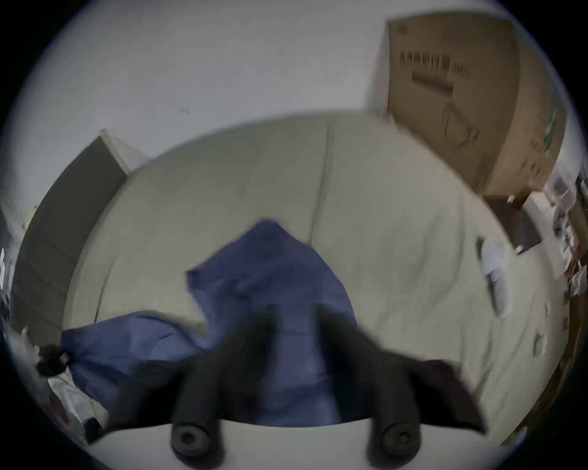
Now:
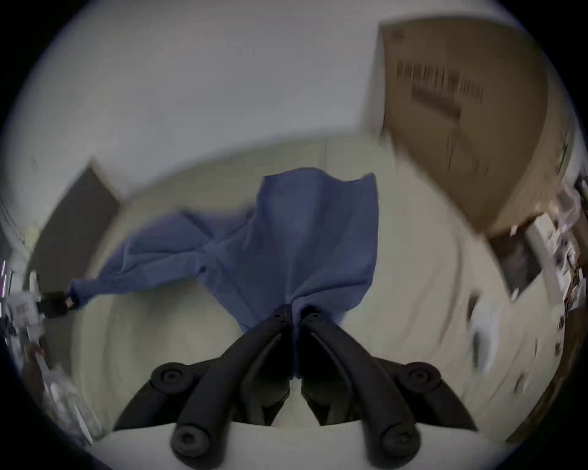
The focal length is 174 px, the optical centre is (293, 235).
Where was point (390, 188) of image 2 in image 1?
[394, 155]
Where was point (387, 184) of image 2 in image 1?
[391, 152]
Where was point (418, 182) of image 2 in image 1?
[419, 153]
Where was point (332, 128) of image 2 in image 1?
[340, 114]
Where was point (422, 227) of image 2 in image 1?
[426, 183]
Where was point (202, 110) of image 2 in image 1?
[218, 94]
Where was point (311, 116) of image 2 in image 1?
[320, 104]
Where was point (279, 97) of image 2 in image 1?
[291, 85]
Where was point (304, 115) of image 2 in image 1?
[313, 103]
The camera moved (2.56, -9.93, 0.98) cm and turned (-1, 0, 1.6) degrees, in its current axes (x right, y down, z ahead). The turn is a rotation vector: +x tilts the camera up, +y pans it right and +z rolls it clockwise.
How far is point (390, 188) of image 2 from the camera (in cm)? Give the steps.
In image 1: (394, 155)
Lens distortion: too large to triangulate
Estimated depth ≈ 31.6 cm
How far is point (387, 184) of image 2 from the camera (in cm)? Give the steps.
In image 1: (391, 152)
Lens distortion: too large to triangulate
Estimated depth ≈ 32.5 cm
